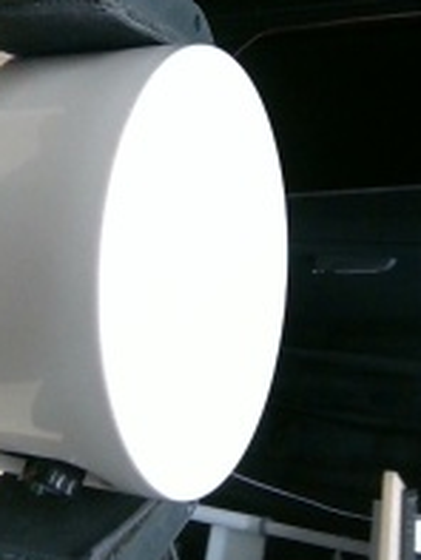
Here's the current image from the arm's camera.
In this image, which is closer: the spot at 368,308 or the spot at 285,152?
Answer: spot at 285,152
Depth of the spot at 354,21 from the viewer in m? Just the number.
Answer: 1.3
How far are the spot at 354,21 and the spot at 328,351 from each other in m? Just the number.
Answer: 1.0
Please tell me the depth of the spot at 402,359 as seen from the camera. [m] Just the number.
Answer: 1.9
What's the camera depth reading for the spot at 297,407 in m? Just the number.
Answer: 2.0
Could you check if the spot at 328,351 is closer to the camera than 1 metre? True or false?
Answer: False.
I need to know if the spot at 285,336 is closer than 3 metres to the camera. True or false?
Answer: True.
